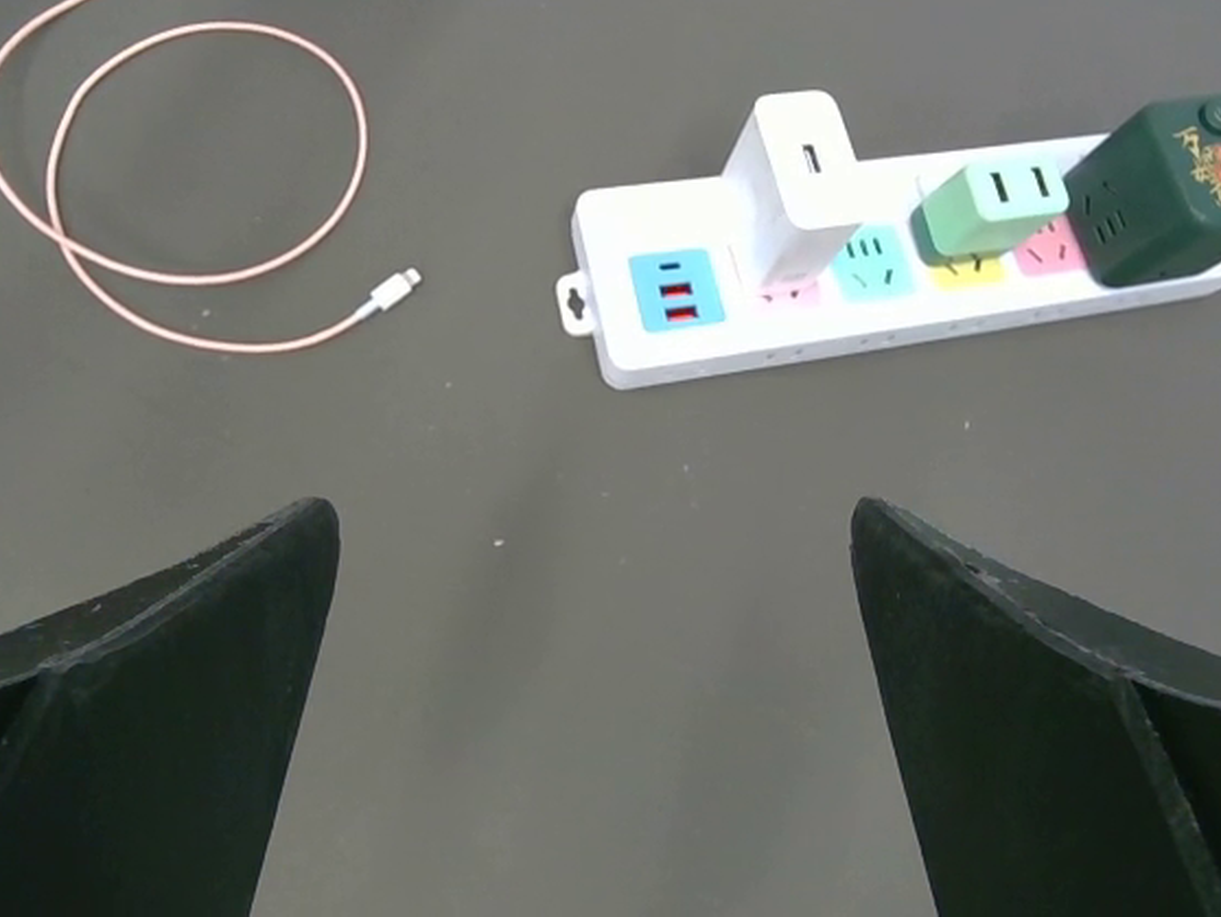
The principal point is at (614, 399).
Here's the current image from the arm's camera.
Q: quick one: x, y, z of the plug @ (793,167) from the camera in m? axes x right, y up, z backward.
A: 0.062, 0.081, -0.299
Q: Tell me the coordinates of the white power strip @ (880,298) in the camera's frame of reference, where the axes are x right, y up, z backward, in m.
A: 0.109, 0.041, -0.351
